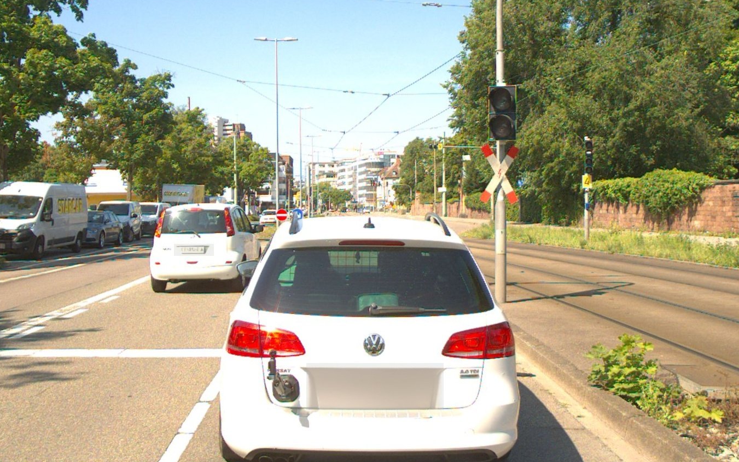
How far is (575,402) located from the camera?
23.1 ft

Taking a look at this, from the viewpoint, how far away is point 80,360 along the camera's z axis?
875 cm

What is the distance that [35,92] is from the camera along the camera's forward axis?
31777 mm

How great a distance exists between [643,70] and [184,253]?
40466 mm

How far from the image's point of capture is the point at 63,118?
44.5 m

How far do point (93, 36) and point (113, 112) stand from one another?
16.5m

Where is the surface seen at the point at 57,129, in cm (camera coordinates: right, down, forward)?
(-1582, -488, 4430)

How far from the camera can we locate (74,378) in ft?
26.1

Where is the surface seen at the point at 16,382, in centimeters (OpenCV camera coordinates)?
(-306, 126, 765)

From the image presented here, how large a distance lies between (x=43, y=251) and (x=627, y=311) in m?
22.8

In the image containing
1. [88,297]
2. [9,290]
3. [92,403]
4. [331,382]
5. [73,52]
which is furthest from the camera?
[73,52]

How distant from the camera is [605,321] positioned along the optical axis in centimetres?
1061

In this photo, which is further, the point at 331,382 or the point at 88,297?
the point at 88,297

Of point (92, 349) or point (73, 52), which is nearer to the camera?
point (92, 349)

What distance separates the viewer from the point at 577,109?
51655 millimetres

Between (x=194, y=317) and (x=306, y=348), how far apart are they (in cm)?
773

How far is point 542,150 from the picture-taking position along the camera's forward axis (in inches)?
2075

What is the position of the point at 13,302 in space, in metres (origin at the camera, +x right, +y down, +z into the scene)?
(-5.85, 1.12, 14.48)

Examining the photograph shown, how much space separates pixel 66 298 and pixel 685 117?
44.3m

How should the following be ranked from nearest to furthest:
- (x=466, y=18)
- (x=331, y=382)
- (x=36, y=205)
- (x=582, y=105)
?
(x=331, y=382) < (x=36, y=205) < (x=582, y=105) < (x=466, y=18)

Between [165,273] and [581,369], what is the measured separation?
859cm

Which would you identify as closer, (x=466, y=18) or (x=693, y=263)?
(x=693, y=263)

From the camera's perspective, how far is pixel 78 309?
513 inches
